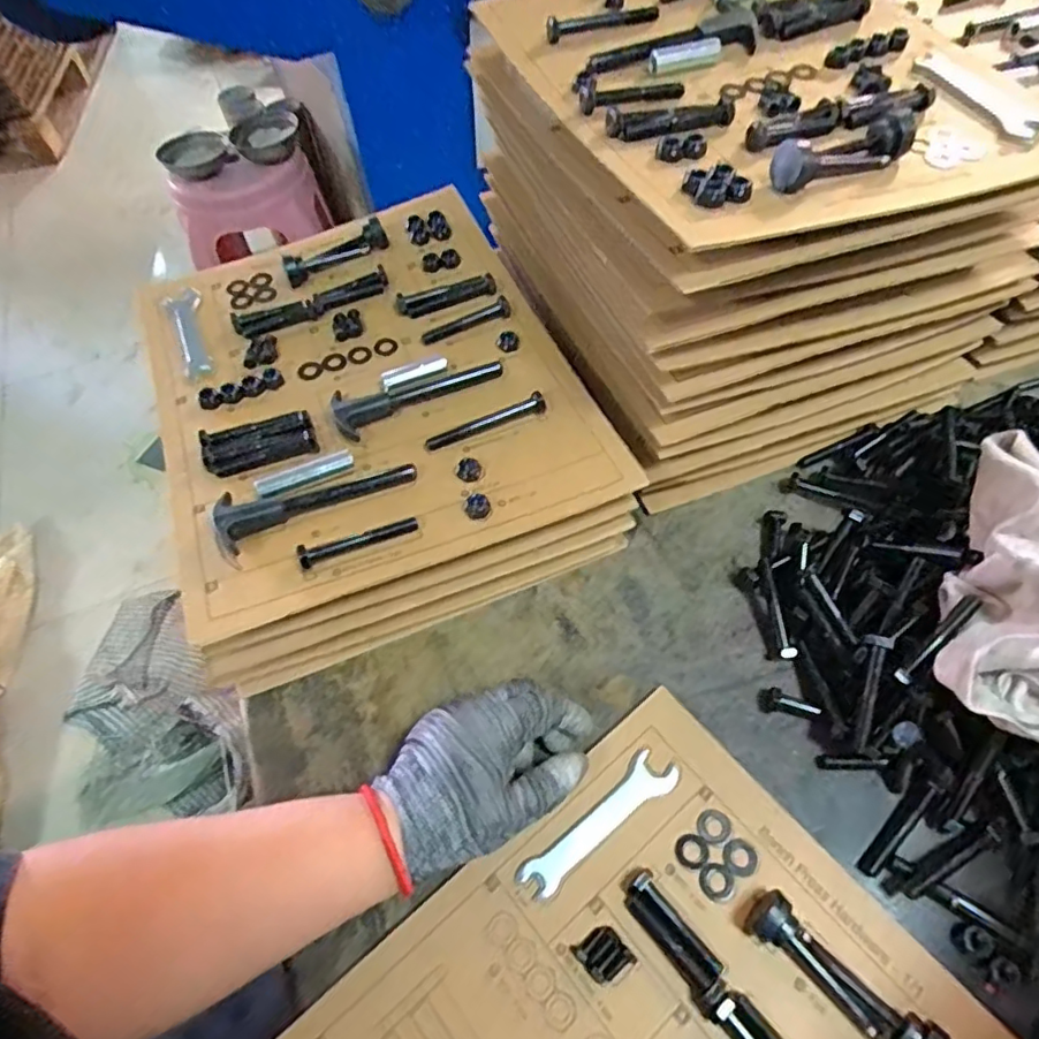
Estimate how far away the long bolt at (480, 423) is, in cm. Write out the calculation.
Edge pixels: (428, 450), (544, 400)
Real size ≈ 9.1 cm
Size in pixels = √((544 - 428)² + (450 - 400)²) = 126 px
Focal length ≈ 660 px
Distance = focal length × real size / size in pixels = 660 × 9.1 / 126 = 47.7 cm
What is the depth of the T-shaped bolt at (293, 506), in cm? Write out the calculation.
Edge pixels: (220, 550), (414, 466)
Real size ≈ 13.9 cm
Size in pixels = √((414 - 220)² + (550 - 466)²) = 211 px
Distance = focal length × real size / size in pixels = 660 × 13.9 / 211 = 43.5 cm
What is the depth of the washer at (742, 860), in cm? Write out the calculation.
Edge pixels: (740, 838), (740, 877)
Real size ≈ 2.3 cm
Size in pixels = 877 - 838 = 39 px
Distance = focal length × real size / size in pixels = 660 × 2.3 / 39 = 38.9 cm
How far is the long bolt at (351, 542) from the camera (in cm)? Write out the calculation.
Edge pixels: (298, 560), (416, 519)
Real size ≈ 7.8 cm
Size in pixels = √((416 - 298)² + (560 - 519)²) = 125 px
Distance = focal length × real size / size in pixels = 660 × 7.8 / 125 = 41.2 cm
